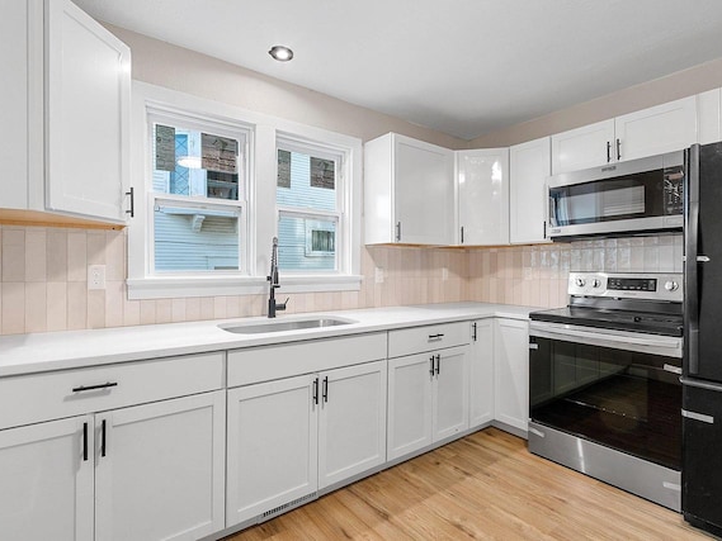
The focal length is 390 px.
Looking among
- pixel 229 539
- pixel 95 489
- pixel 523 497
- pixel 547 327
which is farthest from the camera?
pixel 547 327

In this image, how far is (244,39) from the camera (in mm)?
2150

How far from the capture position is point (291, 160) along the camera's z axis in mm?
2826

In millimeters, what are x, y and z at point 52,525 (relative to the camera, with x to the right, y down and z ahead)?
(-1064, 879, 1319)

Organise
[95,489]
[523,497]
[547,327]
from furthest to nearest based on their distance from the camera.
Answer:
[547,327], [523,497], [95,489]

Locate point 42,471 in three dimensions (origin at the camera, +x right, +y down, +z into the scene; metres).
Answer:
(-1.08, 0.68, 1.30)

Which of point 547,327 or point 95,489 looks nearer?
point 95,489

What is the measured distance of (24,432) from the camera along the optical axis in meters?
1.25

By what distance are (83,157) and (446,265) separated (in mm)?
2883

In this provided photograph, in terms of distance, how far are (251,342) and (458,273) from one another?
2.53 meters

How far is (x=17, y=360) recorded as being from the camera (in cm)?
128

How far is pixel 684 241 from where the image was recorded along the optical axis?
1.94 m

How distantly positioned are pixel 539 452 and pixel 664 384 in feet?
2.88

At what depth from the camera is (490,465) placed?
245 cm

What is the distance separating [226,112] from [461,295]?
2.62m

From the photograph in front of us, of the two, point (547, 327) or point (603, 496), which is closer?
point (603, 496)

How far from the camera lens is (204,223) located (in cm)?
244

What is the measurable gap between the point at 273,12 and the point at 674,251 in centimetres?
274

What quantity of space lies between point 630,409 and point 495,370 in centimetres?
87

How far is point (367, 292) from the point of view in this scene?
3.09m

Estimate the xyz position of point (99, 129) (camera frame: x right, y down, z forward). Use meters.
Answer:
(-1.14, -0.61, 1.67)

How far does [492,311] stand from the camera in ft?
9.87

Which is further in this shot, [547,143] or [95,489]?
[547,143]
